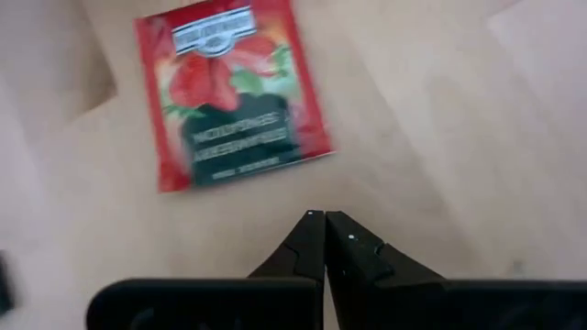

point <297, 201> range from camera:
11 centimeters
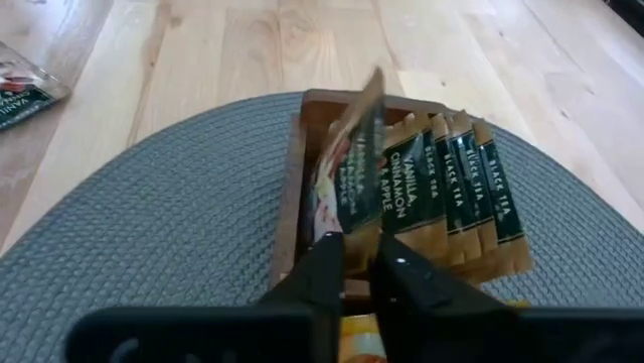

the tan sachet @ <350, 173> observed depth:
10 centimeters
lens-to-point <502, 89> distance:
27 centimeters
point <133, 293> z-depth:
15 centimeters
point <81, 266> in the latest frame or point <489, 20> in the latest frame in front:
point <81, 266> in the latest frame
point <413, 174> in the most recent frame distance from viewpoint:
14 centimeters
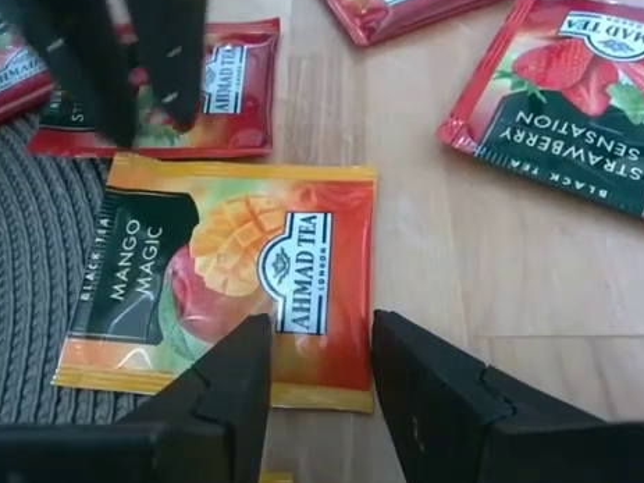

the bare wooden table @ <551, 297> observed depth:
12 centimeters
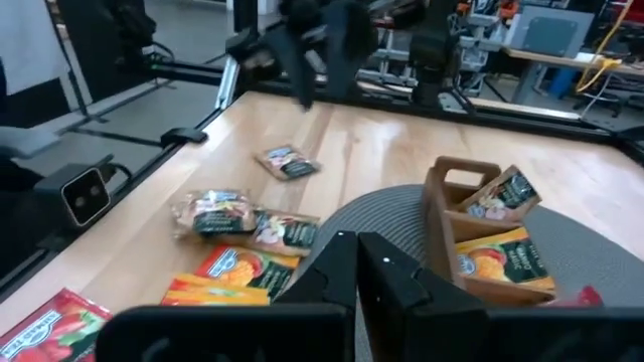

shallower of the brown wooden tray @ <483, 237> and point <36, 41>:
the brown wooden tray @ <483, 237>
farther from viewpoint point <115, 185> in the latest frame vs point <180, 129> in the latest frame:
point <180, 129> in the latest frame
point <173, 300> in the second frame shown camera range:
15 centimeters
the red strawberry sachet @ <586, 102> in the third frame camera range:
13 centimeters
